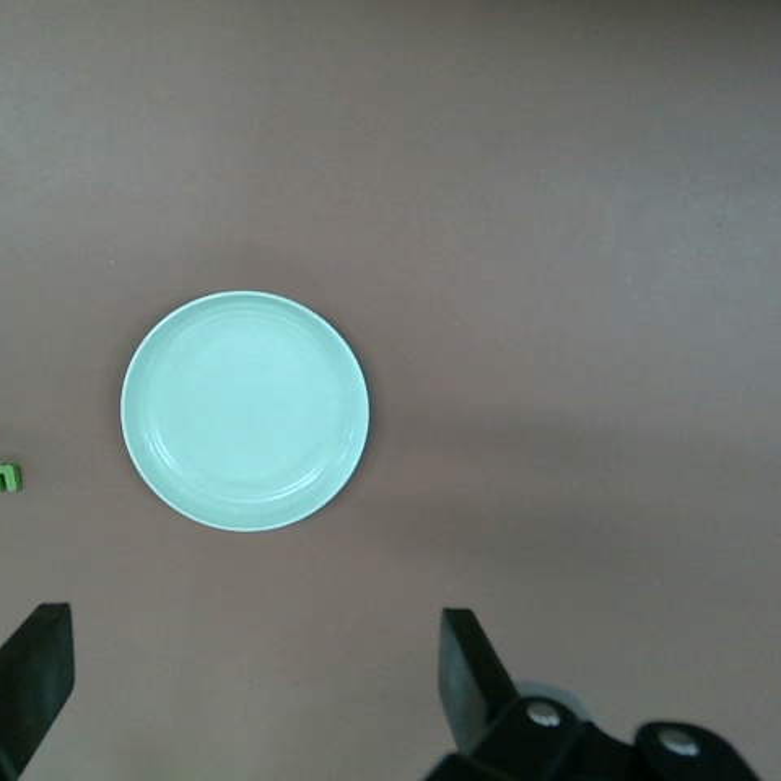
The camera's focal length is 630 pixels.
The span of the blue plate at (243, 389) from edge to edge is 0.198 m.
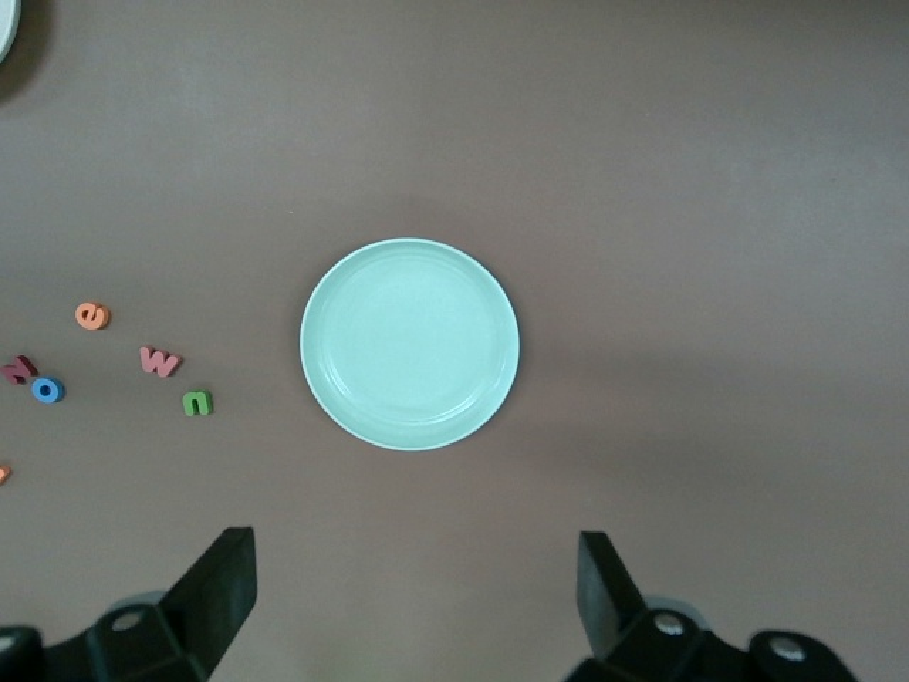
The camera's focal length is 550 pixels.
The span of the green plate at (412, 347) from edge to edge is 0.199 m.
